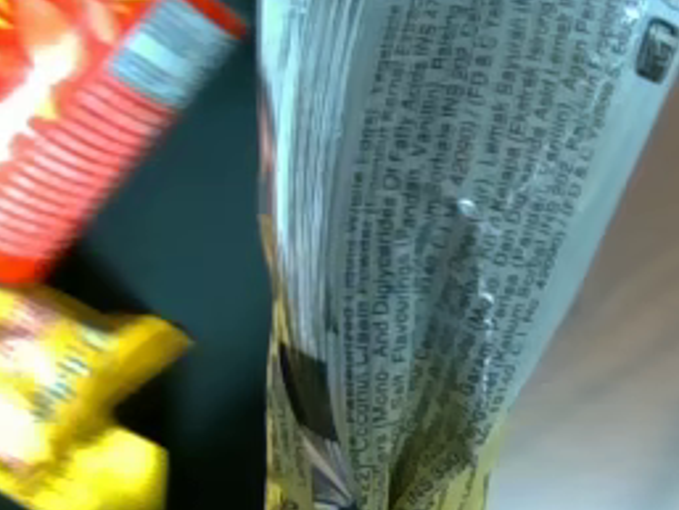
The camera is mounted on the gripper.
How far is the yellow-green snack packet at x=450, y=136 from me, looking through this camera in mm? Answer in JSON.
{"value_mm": 82}
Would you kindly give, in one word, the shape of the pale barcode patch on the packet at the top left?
Rectangular
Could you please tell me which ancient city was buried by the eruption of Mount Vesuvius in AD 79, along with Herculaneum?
Pompeii
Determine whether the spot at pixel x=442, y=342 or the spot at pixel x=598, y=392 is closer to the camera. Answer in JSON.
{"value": "spot at pixel x=442, y=342"}
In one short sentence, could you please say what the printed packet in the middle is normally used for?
It is normally used to hold and protect a food product.
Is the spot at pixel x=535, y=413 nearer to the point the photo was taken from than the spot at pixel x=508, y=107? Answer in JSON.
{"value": false}
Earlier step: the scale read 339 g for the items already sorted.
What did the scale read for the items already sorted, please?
339 g
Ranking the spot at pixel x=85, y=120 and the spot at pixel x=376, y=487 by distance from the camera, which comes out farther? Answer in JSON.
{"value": "spot at pixel x=85, y=120"}
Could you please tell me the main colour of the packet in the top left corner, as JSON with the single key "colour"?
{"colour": "red"}
